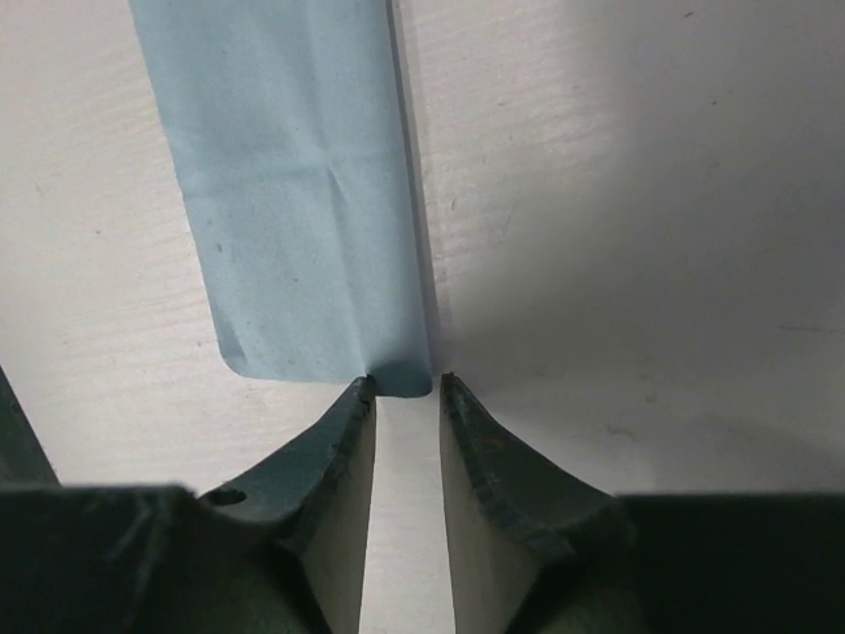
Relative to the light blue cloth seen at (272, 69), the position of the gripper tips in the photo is lower.
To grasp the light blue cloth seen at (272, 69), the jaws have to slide left.
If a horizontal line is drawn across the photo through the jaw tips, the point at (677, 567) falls below it.
